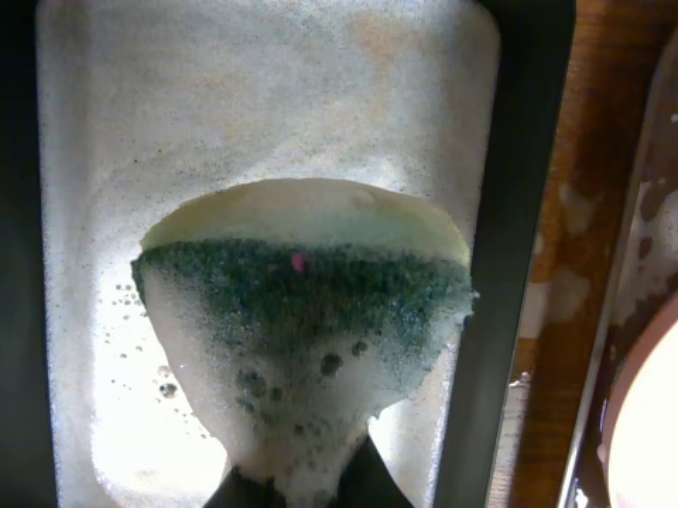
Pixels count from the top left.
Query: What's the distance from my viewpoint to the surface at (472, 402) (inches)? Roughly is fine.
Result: About 7in
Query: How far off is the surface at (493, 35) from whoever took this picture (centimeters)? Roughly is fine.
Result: About 17cm
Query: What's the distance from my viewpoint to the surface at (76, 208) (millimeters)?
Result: About 180mm
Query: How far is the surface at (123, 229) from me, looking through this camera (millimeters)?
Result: About 182mm
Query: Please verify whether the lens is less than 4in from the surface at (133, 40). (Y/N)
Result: N
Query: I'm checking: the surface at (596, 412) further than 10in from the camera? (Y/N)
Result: N
